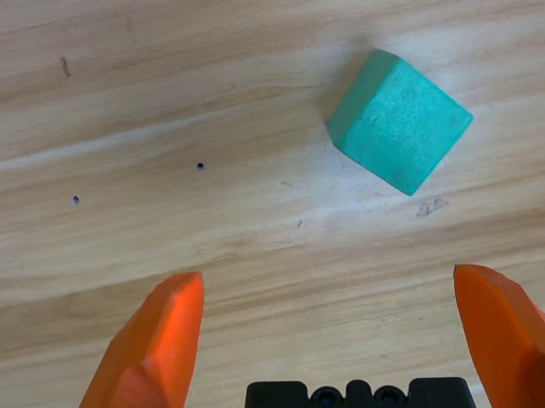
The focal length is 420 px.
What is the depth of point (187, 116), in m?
0.20
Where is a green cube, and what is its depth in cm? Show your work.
Pixel: (394, 123)
Endpoints: (365, 167), (427, 79)
Size in pixels = √((427 − 365)² + (167 − 79)²) = 108 px
Actual size ≈ 3.9 cm
Depth = focal length × actual size ÷ size in pixels = 420 × 3.9 ÷ 108 = 15.2 cm
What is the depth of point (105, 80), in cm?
18.7
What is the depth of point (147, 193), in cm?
21.4
